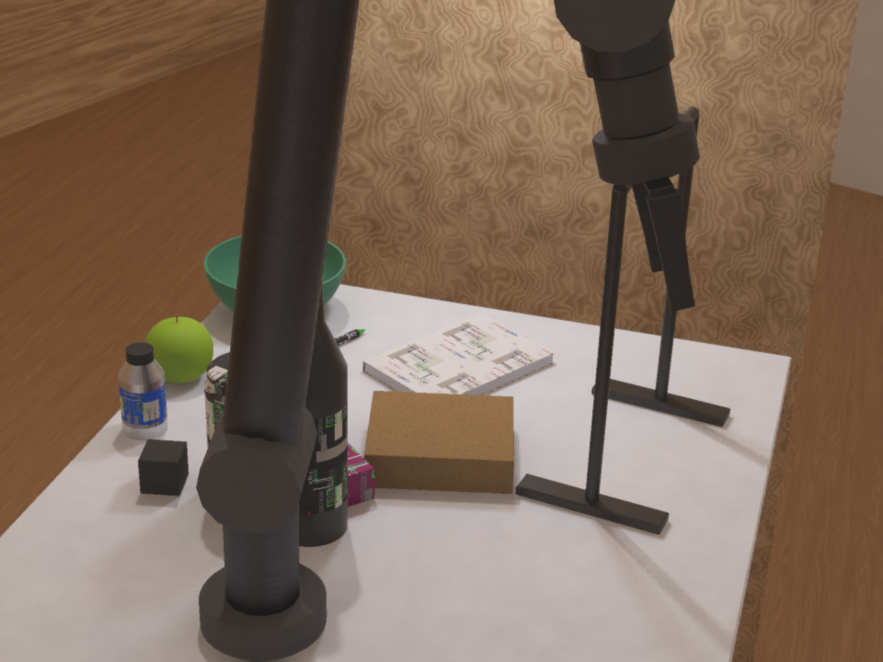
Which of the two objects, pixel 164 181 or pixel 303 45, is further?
pixel 164 181

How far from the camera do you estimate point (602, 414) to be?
1562mm

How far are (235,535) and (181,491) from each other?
0.280 metres

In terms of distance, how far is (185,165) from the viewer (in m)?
4.335

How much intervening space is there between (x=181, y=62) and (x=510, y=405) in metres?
3.562

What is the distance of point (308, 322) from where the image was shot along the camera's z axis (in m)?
1.272

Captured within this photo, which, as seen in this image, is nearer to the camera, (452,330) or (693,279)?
(452,330)

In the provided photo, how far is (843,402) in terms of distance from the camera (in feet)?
10.807

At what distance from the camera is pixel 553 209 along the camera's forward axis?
84.56 inches

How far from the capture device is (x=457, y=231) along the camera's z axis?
7.238 ft

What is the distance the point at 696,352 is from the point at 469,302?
43.2 cm

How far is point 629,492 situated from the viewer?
5.425 feet

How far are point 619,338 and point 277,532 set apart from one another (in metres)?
0.719

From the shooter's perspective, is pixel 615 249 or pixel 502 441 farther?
pixel 502 441

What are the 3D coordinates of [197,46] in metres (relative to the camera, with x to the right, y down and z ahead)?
(-0.800, -0.932, 5.070)

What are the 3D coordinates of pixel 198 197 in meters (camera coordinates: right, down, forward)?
(-0.652, -0.358, 4.147)

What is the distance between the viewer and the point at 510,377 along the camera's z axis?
6.064ft
